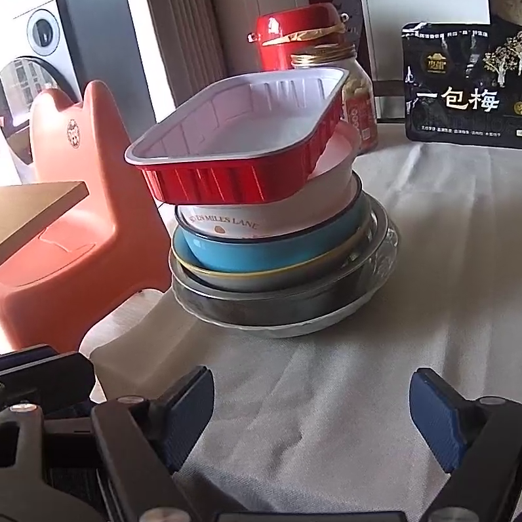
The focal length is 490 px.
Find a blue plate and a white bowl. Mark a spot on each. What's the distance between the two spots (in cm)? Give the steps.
Blue plate: pixel (218, 254), depth ≈ 32.5 cm
White bowl: pixel (328, 193), depth ≈ 31.4 cm
Gap in the image plane ≈ 8.3 cm
Depth gap = 32.5 − 31.4 = 1.1 cm
Distance = √(gap in the image plane² + depth gap²) = √(8.3² + 1.1²) = 8.4 cm
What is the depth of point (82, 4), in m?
1.43
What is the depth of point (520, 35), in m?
0.54
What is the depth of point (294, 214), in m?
0.31
